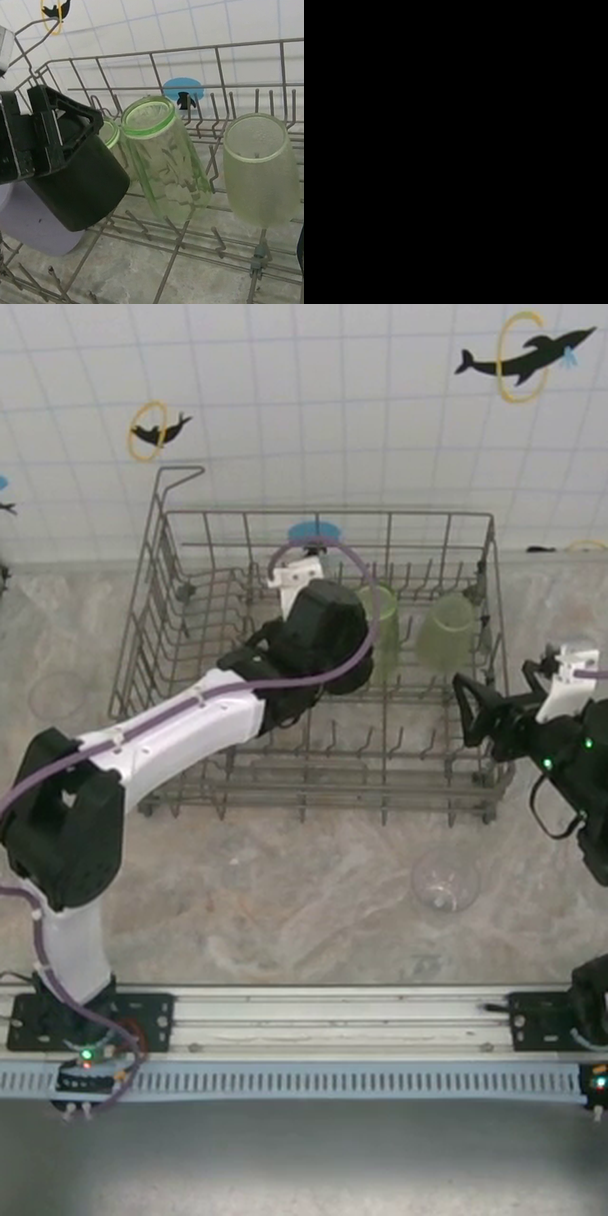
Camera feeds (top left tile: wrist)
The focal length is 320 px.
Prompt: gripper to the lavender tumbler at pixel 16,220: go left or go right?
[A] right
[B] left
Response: B

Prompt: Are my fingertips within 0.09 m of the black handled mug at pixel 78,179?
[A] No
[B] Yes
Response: A

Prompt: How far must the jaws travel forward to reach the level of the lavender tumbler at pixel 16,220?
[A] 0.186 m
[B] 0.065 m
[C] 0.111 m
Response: A

